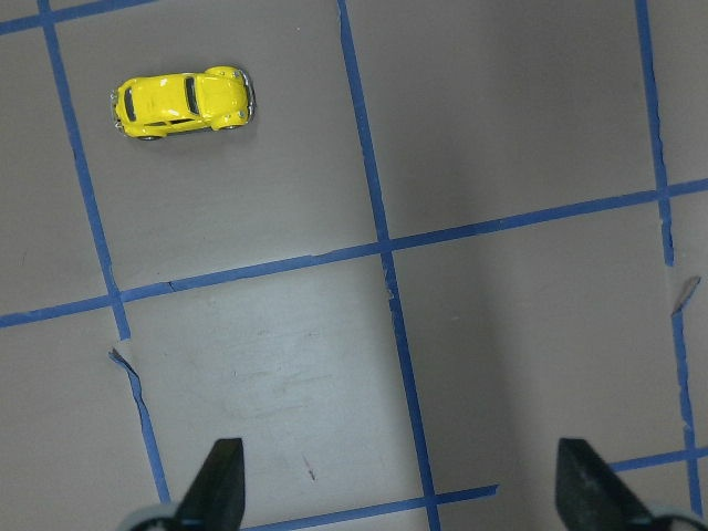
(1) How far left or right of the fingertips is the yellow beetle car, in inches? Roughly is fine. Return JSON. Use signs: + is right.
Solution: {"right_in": -7}
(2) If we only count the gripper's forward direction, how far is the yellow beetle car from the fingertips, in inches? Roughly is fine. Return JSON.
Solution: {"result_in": 10}
